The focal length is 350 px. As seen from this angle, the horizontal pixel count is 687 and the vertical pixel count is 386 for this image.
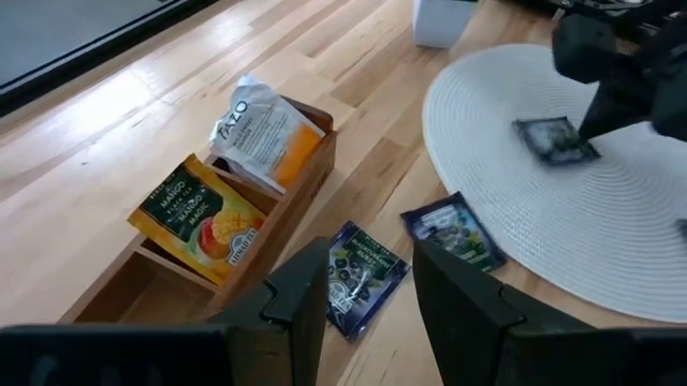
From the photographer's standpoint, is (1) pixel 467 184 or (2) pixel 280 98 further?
(1) pixel 467 184

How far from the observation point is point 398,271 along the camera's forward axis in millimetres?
282

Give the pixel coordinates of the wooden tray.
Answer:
(184, 267)

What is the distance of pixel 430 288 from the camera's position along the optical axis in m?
0.090

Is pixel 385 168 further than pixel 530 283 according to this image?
Yes

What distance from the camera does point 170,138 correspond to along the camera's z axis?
345mm

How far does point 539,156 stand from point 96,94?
479 mm

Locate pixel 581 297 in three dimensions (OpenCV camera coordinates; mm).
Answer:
(192, 83, 282)

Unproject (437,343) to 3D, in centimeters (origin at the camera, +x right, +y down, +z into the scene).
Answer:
(2.3, 3.7, 8.7)

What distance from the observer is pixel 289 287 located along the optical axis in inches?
2.79

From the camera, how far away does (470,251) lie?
29.7cm

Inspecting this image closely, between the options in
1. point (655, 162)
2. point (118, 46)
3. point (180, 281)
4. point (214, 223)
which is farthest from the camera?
point (118, 46)

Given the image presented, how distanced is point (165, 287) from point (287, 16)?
0.402 meters

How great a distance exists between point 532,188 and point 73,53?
51.1 cm

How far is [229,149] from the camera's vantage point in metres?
0.254

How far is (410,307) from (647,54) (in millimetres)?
288

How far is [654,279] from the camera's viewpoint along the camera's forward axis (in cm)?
29.4

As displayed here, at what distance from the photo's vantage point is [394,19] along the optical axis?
1.677ft
